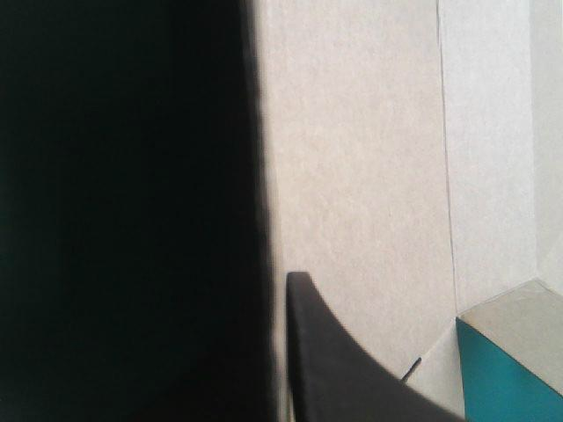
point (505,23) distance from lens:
333mm
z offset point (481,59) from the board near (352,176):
86mm
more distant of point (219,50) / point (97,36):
Point (219,50)
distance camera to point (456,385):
323mm
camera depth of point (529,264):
401mm
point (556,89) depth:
411mm
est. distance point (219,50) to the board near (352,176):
97mm
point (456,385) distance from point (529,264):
146mm
